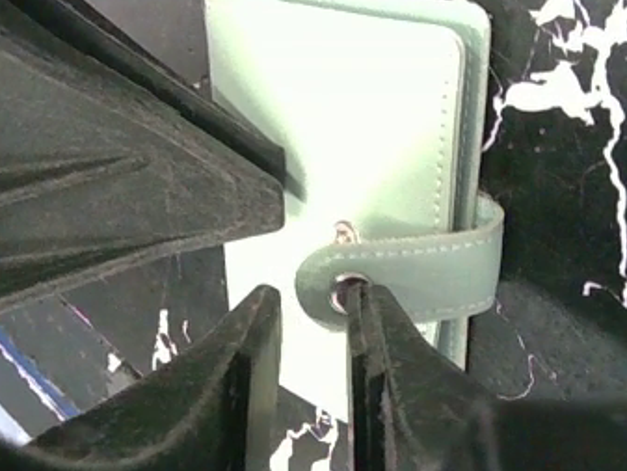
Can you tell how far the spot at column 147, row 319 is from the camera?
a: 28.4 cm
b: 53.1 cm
a
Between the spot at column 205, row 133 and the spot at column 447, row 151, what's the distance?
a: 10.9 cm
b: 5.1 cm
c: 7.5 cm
b
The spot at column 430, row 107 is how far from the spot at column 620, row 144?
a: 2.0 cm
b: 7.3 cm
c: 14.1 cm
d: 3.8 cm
d
